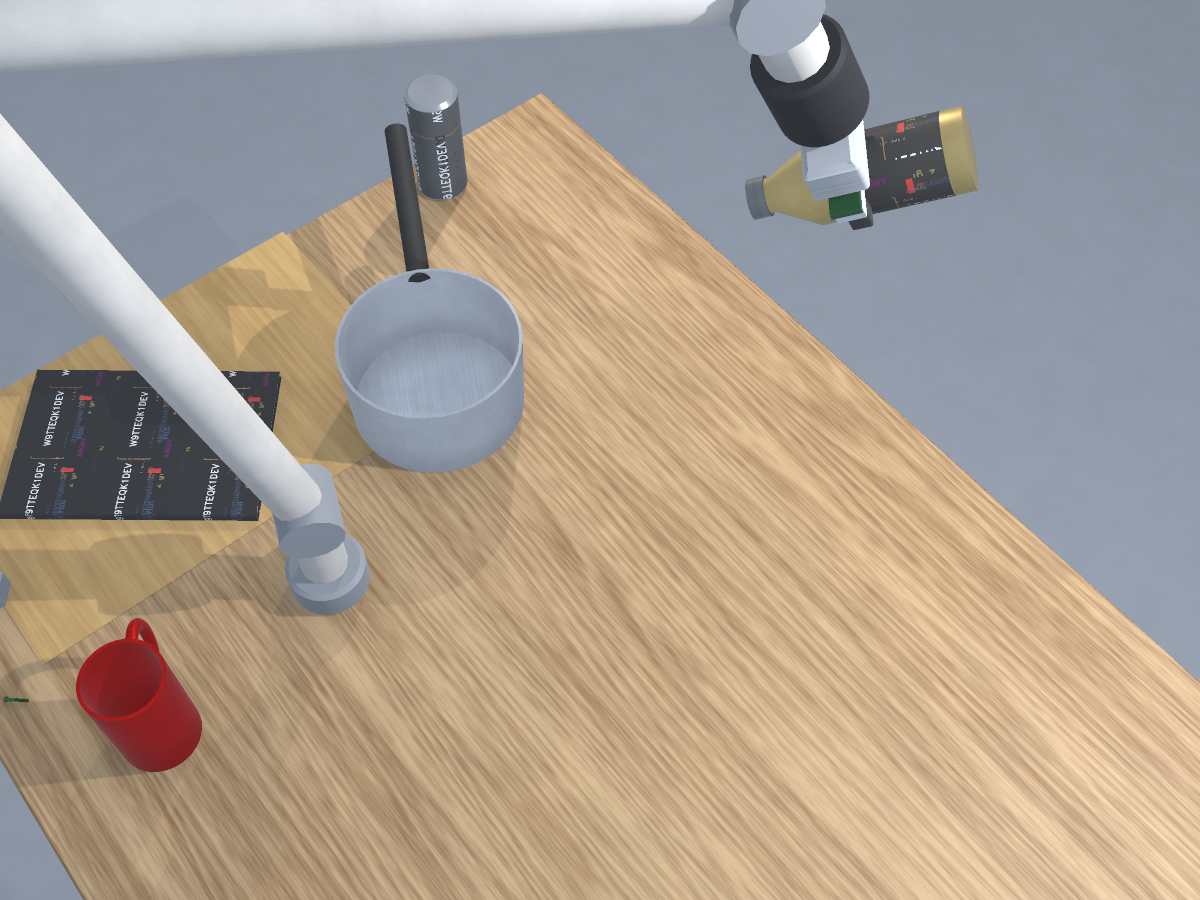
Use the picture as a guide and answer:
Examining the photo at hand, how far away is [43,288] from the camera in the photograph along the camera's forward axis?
2318 millimetres

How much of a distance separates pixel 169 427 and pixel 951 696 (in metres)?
0.753

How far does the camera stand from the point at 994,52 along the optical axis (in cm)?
264.2

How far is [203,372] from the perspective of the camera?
908 mm

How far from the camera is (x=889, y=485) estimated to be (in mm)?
1266

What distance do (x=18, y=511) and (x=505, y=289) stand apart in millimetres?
508

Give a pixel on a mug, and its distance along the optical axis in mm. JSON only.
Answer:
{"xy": [130, 688], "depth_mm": 1116}

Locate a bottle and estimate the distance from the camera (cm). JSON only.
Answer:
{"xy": [893, 169], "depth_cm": 92.7}

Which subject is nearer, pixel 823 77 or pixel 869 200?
pixel 823 77

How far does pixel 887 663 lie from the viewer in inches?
46.08

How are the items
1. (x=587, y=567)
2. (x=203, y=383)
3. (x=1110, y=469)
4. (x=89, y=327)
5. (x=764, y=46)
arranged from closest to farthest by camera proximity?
(x=764, y=46) < (x=203, y=383) < (x=587, y=567) < (x=1110, y=469) < (x=89, y=327)

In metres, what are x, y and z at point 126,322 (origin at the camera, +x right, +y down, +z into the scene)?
(-0.291, -0.078, 0.835)

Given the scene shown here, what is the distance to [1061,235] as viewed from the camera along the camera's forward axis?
7.846 ft

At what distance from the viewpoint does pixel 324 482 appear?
1101mm

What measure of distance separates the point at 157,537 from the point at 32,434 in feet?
0.558

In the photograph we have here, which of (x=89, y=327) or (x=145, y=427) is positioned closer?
(x=145, y=427)

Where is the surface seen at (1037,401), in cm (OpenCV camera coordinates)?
(70.8, -7.8, 220.1)

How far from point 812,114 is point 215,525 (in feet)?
2.246

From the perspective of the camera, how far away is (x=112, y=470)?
1260 millimetres
